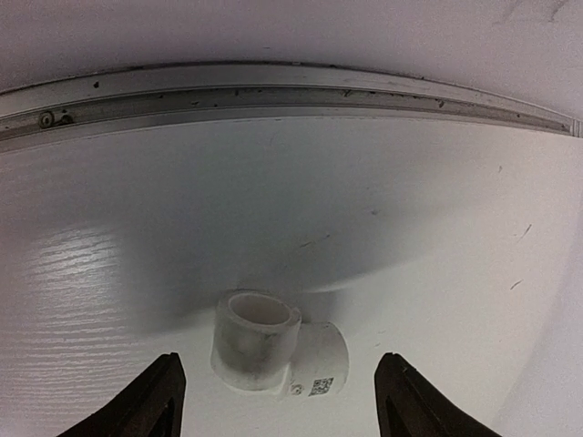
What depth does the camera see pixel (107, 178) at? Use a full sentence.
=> Relative to the camera, pixel (107, 178) sits at a depth of 103 millimeters.
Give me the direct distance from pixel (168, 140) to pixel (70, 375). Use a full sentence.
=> From pixel (168, 140) to pixel (70, 375) it is 125 millimeters.
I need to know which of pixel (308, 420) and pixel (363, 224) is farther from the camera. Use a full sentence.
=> Between pixel (308, 420) and pixel (363, 224), the more distant from the lens is pixel (308, 420).
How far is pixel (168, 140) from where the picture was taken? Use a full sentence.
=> Pixel (168, 140) lies at roughly 108 millimeters from the camera.
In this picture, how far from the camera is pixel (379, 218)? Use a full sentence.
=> The image puts pixel (379, 218) at a depth of 154 millimeters.
